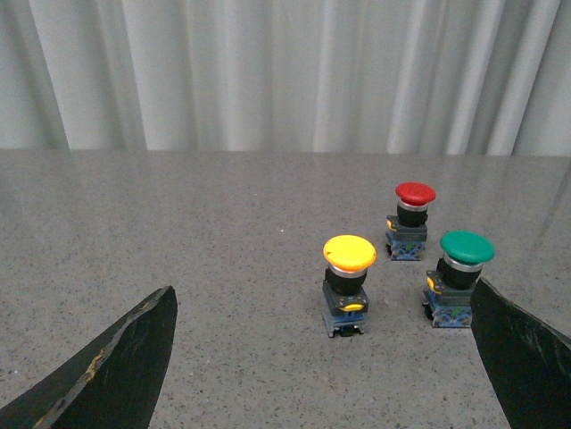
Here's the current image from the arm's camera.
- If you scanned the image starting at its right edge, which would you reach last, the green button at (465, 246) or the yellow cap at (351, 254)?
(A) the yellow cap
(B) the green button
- A
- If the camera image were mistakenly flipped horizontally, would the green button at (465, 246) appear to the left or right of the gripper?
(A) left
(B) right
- A
